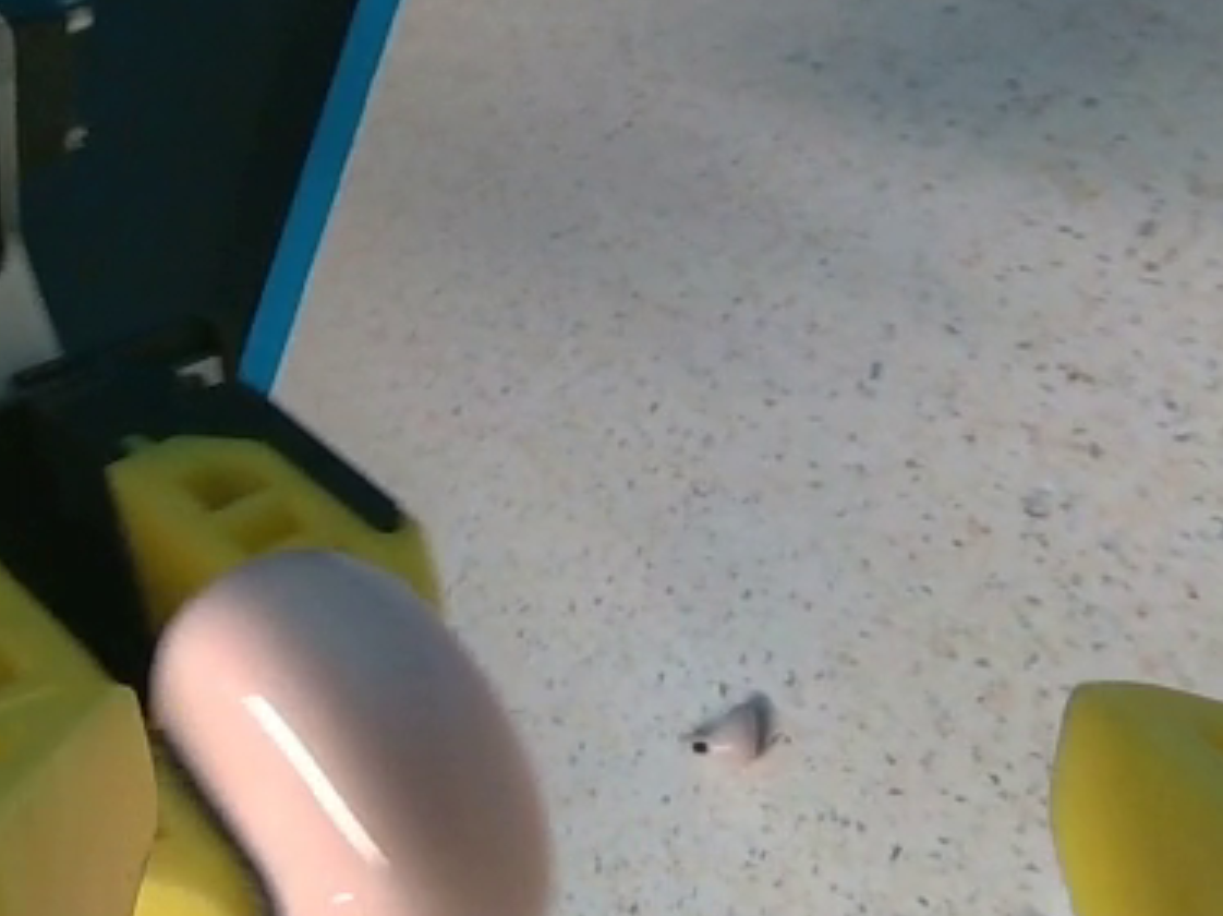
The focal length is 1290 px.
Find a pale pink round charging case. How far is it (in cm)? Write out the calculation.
Pixel: (351, 786)
Edge pixels: (246, 854), (512, 730)
Apparent size = √((512 − 246)² + (854 − 730)²) = 293 px
Physical size ≈ 2.7 cm
Distance = focal length × physical size / apparent size = 1290 × 2.7 / 293 = 11.9 cm
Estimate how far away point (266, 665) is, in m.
0.114
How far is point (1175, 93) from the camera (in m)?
0.307
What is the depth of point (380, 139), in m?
0.656
